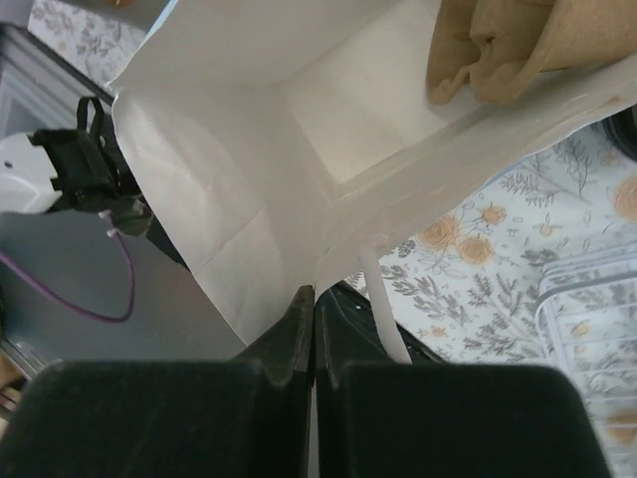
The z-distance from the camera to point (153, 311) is 58.0cm.
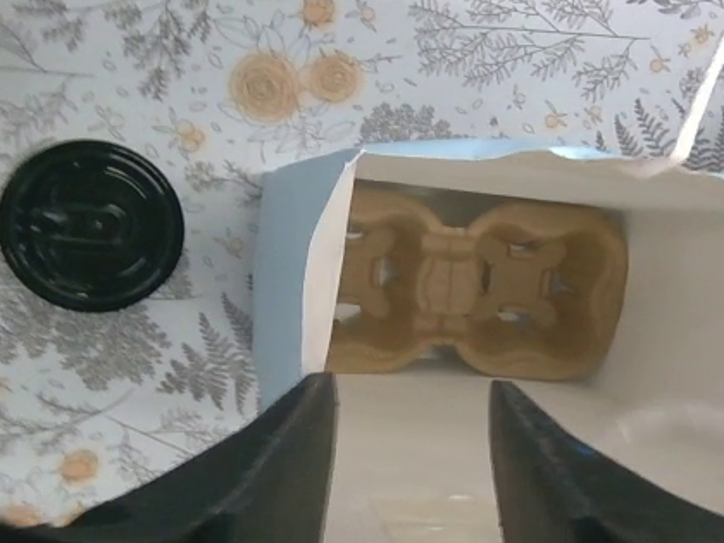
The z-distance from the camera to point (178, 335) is 41.3cm.
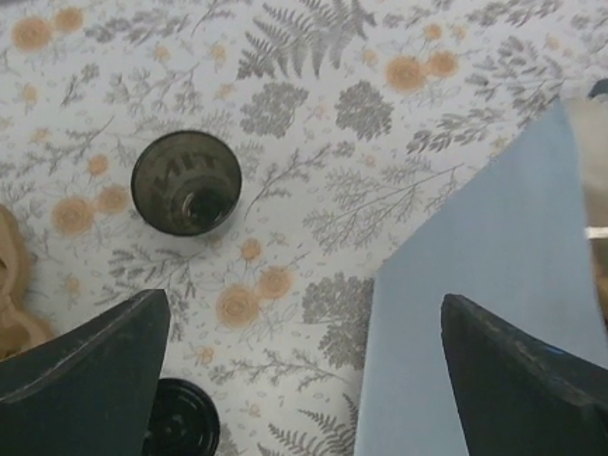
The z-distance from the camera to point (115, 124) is 55.2cm.
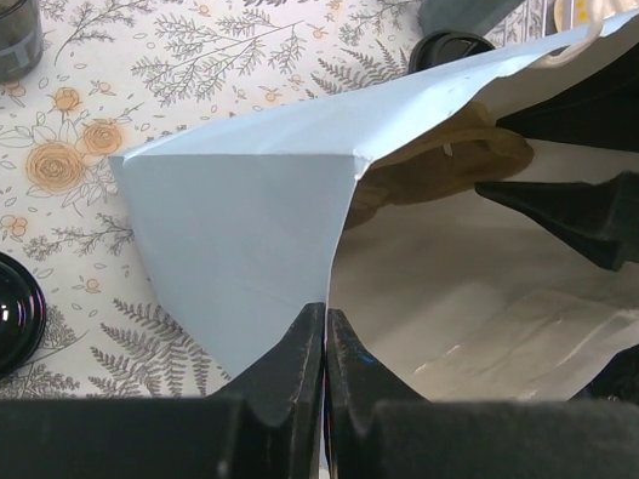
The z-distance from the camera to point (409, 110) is 11.6cm.
